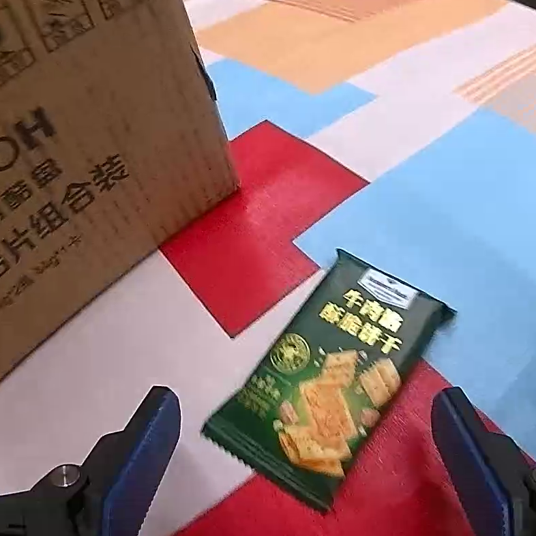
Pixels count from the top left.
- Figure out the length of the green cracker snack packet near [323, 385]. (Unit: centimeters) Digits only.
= 8.2
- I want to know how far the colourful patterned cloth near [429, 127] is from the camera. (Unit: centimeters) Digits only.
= 21.3
